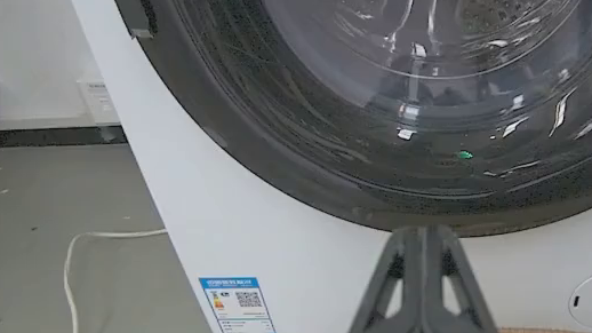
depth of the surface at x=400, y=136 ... 0.502 meters
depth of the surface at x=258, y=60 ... 0.489 meters
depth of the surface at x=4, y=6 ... 1.189 meters
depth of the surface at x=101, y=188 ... 1.176 meters
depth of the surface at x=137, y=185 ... 1.154 meters
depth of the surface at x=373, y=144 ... 0.497 meters
